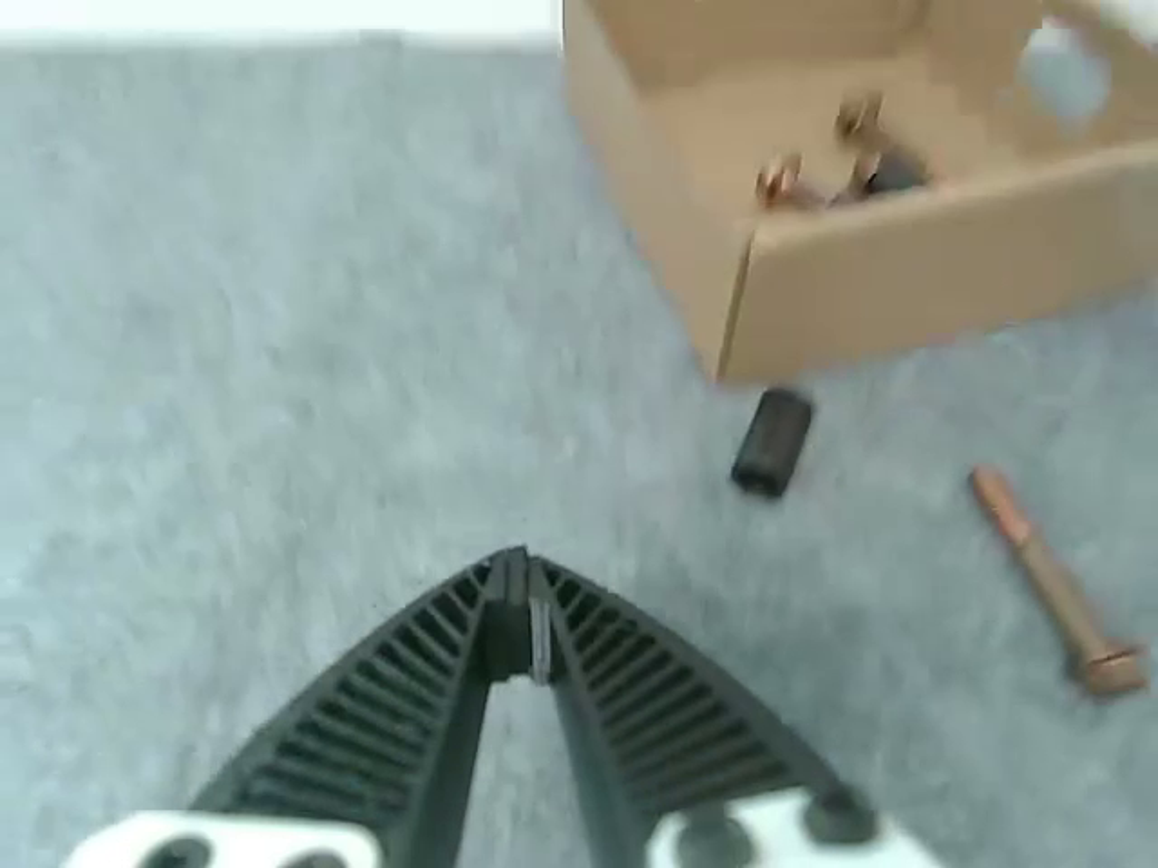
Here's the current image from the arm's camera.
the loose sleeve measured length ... 3.7 cm
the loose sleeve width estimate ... 1.8 cm
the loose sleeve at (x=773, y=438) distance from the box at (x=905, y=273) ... 6.8 cm
